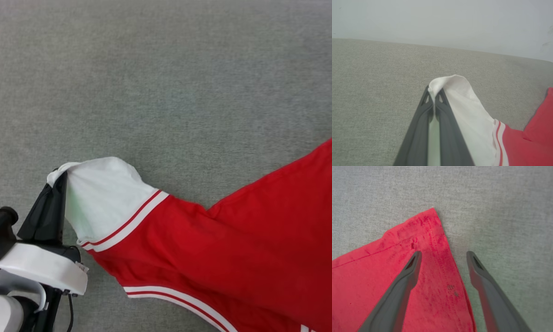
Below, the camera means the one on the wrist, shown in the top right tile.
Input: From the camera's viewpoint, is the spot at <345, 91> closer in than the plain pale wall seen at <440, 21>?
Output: yes
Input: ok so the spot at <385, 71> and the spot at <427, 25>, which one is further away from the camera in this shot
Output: the spot at <427, 25>
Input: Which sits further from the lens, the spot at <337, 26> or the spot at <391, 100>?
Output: the spot at <337, 26>
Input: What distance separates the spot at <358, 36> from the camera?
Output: 49 centimeters
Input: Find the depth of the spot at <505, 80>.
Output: 30 centimeters
